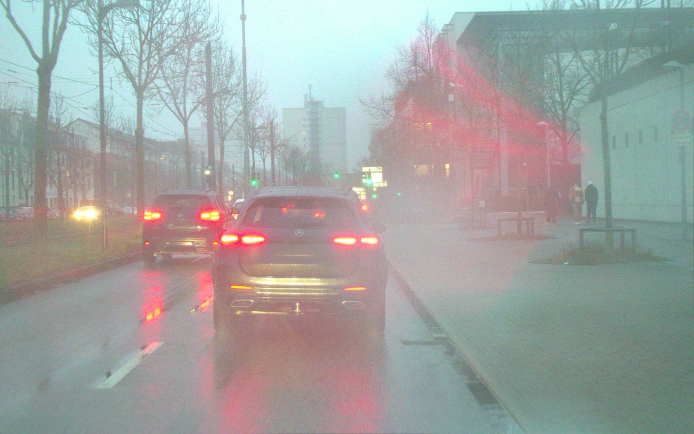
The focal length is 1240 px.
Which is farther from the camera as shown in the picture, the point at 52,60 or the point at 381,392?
the point at 52,60

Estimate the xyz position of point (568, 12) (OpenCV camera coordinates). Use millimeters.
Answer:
(4594, -4072, 25445)

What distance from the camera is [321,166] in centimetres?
1239

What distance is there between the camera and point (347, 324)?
40.5 feet

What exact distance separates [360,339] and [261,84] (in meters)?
2.71

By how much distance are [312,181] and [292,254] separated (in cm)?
75

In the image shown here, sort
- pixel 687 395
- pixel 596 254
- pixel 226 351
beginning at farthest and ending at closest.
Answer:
pixel 596 254 > pixel 226 351 > pixel 687 395

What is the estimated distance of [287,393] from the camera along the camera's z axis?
1223 cm

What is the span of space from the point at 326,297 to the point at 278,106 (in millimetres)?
1948

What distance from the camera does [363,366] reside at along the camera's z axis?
1231 cm

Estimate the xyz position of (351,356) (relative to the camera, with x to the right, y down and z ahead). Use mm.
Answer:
(68, 1425, 12331)

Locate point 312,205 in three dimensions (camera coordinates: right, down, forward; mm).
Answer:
(-319, -73, 12392)

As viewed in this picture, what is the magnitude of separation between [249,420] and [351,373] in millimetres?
1097

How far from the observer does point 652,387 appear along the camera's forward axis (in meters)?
9.42

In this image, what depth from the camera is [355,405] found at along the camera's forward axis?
12254mm

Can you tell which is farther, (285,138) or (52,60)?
(52,60)

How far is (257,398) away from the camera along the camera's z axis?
40.3 ft

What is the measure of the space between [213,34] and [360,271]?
26920 millimetres

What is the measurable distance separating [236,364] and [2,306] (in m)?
5.83

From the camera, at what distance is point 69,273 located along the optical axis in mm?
21754

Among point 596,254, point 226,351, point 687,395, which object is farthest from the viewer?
point 596,254

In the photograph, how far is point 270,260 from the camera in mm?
12366

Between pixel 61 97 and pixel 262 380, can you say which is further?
pixel 61 97
